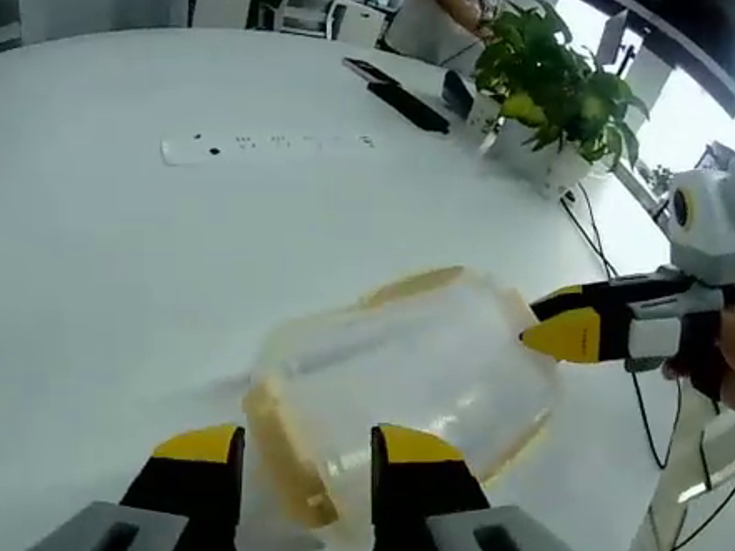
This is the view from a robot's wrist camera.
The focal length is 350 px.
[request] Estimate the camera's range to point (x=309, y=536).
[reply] 14.8 cm
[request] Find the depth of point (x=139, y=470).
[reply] 13.2 cm
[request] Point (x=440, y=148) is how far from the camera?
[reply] 53.1 cm
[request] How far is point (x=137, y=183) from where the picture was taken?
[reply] 25.0 cm
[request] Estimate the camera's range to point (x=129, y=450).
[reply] 13.6 cm
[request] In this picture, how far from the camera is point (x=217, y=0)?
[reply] 186.7 cm
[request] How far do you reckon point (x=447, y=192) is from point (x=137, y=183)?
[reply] 35.8 cm
